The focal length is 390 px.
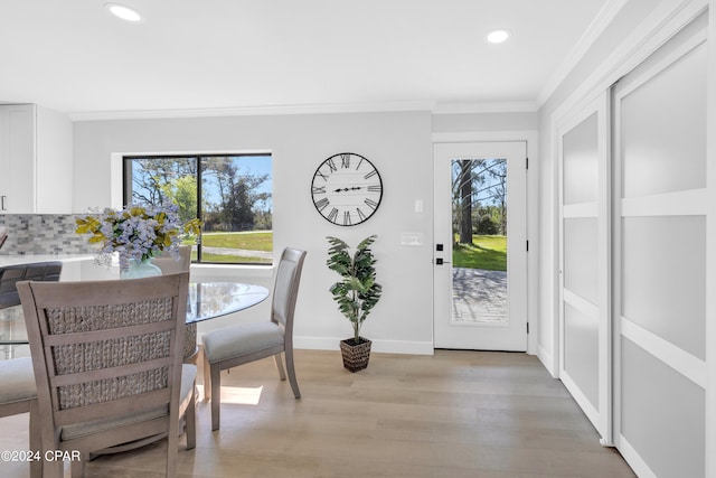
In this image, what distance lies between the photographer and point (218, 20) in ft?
7.17

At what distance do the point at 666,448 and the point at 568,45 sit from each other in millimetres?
2264

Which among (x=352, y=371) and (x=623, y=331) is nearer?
(x=623, y=331)

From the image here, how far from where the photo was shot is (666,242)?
1.65 meters

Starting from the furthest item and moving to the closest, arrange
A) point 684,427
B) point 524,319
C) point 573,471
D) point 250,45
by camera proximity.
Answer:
point 524,319 > point 250,45 > point 573,471 > point 684,427

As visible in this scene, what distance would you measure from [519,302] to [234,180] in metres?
3.10

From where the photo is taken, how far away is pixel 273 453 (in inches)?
81.7

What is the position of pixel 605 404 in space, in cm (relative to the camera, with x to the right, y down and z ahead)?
(137, 91, 216)

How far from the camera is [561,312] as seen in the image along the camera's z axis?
9.91 ft

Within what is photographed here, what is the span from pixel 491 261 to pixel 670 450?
7.09 feet

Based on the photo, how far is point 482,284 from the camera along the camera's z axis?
3.71m

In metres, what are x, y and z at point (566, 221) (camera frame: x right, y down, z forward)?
(1.55, -0.13, 2.90)

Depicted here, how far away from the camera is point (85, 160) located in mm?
4062

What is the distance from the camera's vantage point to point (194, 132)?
3.92m

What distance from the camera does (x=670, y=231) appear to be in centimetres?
162

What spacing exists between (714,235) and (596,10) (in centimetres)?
143

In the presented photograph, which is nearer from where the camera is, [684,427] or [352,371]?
[684,427]

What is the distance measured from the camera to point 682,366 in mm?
1524

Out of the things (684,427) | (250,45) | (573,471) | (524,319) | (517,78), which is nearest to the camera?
(684,427)

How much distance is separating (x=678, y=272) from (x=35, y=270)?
11.7 feet

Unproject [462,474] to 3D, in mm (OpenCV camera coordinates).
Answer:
(508, 1142, 1903)

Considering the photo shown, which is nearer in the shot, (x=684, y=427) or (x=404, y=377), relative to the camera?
(x=684, y=427)

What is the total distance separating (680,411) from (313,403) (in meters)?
1.96
